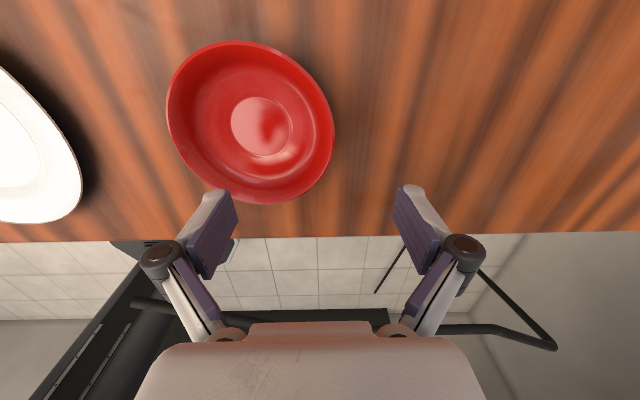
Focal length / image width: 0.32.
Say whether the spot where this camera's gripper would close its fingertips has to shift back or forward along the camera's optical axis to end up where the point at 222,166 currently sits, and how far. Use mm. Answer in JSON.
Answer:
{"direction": "forward", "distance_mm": 44}

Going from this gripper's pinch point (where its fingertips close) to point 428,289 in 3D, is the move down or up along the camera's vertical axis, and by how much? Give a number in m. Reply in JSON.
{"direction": "down", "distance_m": 0.028}

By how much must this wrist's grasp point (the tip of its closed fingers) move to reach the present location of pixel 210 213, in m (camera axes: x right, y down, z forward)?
(-0.051, 0.005, -0.026)

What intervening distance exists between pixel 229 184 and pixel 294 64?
102 millimetres

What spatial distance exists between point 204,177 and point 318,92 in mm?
104

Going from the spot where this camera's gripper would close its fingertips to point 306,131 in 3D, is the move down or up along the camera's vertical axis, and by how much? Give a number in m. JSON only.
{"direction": "up", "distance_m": 0.053}

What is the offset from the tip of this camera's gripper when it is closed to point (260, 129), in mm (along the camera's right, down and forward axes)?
(-42, -55, 35)

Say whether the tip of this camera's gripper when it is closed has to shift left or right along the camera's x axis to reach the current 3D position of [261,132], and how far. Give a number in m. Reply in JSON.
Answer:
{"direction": "left", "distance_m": 0.042}

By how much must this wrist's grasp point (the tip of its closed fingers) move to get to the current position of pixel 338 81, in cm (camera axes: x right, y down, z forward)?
(1.6, -8.5, 2.2)

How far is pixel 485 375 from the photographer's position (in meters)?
1.473

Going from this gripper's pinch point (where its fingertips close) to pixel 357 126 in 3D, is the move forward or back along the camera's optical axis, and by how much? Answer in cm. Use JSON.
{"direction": "forward", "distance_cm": 4.1}

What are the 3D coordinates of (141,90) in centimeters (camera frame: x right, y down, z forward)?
(-12.8, -7.8, 16.1)

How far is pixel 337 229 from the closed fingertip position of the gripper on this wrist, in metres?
0.113

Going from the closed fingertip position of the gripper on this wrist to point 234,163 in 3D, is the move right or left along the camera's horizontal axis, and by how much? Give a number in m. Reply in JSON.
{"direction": "left", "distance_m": 0.066}

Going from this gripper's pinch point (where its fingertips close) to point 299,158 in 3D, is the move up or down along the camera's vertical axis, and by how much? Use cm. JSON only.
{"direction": "up", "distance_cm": 3.5}

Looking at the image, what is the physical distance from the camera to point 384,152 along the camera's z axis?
7.51 inches

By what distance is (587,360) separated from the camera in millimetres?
1001

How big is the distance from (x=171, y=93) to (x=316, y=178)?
4.11 inches

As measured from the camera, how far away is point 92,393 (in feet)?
1.799

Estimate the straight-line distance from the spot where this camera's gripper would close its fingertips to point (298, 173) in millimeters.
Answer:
56
